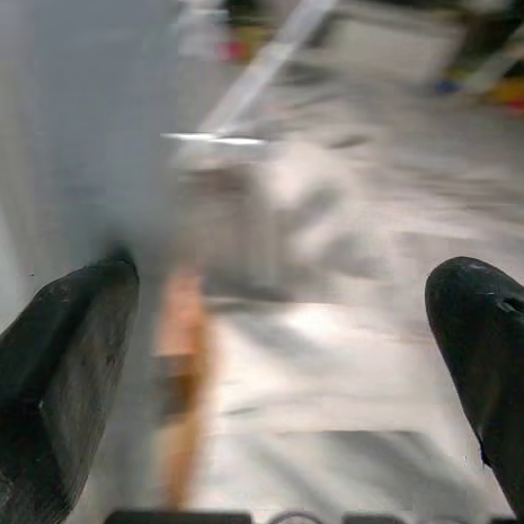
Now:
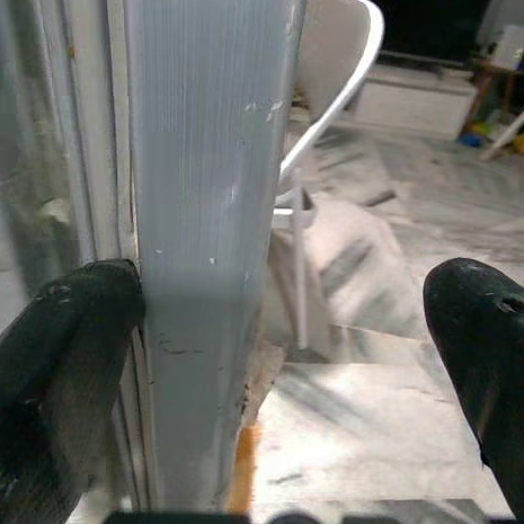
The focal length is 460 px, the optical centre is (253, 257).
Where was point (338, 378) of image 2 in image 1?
[298, 316]
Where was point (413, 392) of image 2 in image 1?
[372, 332]
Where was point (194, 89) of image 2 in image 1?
out of view
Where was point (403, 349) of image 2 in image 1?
[365, 291]
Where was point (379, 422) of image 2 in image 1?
[336, 359]
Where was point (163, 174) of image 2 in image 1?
out of view
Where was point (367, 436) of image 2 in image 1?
[324, 373]
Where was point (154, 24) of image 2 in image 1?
out of view
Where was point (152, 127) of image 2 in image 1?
out of view
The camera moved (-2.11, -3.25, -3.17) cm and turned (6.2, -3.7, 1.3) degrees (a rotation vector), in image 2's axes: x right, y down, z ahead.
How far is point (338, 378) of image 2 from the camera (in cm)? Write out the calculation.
Same point in image 1: (298, 316)
Lens distortion: small
Without the rotation = (298, 316) rotated by (-6.2, 3.7, -1.3) degrees = (331, 367)
Parallax in y = 367 - 378 = -11 px
Pixels from centre = 367 - 257 = 110 px
Depth = (focal length * move down - pixels from centre * move ahead) / parallax = (460 * (-3.25) - 110 * (-3.17)) / (-11) = (-1495 - (-348.7)) / (-11) = -1146.3 / (-11) = 104.2 cm
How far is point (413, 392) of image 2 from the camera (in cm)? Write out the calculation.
Same point in image 1: (372, 332)
Lens distortion: small
Without the rotation = (372, 332) rotated by (-6.2, 3.7, -1.3) degrees = (410, 383)
Parallax in y = 383 - 392 = -9 px, too small to triangulate
Estimated depth ~ 105.1 cm
